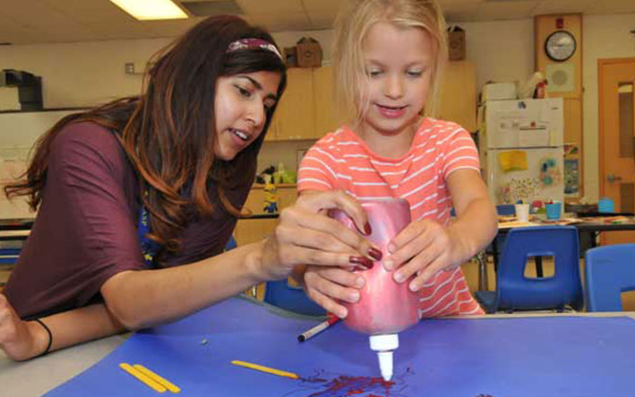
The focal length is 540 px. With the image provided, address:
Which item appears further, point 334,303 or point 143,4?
point 143,4

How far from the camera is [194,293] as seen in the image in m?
0.75

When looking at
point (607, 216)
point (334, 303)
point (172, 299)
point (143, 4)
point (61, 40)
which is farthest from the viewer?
point (61, 40)

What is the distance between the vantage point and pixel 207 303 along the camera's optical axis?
2.52 ft

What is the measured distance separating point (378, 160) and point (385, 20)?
11.3 inches

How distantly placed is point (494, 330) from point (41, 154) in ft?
2.94

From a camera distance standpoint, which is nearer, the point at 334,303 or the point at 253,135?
the point at 334,303

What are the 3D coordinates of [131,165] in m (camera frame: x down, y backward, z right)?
(-0.06, -1.01, -0.35)

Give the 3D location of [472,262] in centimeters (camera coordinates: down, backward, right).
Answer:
(59, -492, 141)

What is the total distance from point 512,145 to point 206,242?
4647mm

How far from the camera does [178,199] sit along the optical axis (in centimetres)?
107

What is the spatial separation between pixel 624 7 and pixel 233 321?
6292mm

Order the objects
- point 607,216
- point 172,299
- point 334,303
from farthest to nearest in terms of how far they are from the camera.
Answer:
point 607,216
point 172,299
point 334,303

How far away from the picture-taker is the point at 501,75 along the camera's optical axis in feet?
20.1

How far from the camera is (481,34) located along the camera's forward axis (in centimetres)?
613

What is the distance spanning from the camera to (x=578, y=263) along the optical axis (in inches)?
92.0

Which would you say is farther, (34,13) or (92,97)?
(92,97)

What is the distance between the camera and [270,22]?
19.6 ft

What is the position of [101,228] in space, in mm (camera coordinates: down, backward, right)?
(49, -889, -355)

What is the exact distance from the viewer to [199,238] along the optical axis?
122cm

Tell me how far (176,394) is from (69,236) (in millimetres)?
397

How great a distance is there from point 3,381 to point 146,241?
1.20ft

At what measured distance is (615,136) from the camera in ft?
19.5
